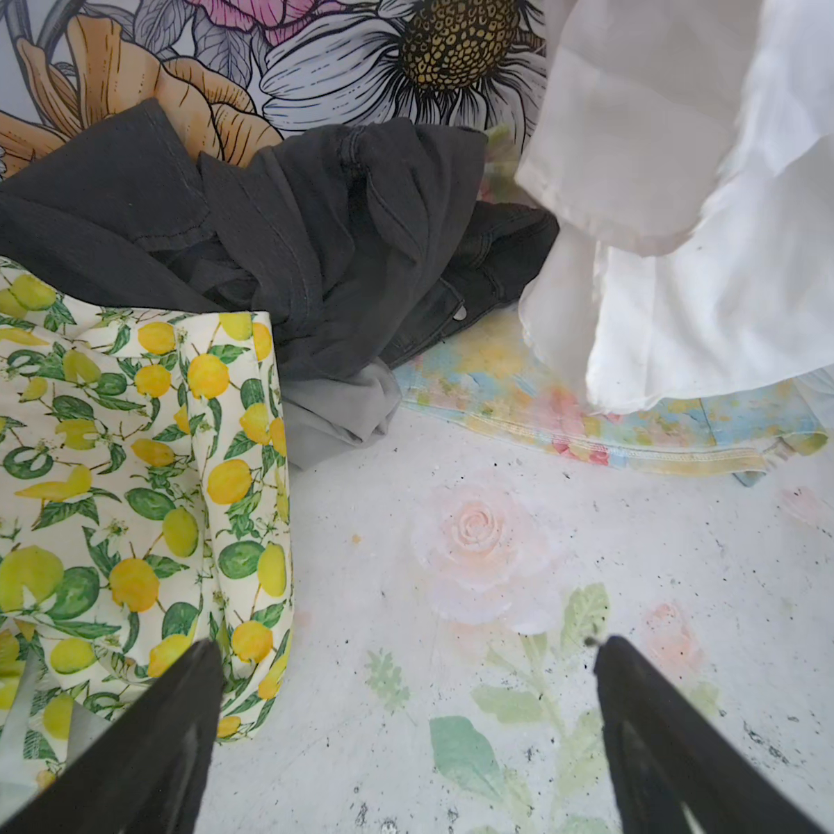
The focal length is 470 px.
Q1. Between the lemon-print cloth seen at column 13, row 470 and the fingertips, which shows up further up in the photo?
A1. the lemon-print cloth seen at column 13, row 470

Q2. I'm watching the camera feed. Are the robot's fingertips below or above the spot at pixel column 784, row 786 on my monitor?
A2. above

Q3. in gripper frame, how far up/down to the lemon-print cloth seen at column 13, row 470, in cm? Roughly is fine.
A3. down by 3

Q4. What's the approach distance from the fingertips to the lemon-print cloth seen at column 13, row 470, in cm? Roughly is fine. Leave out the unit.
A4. 12

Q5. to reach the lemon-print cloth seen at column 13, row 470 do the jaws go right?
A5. no

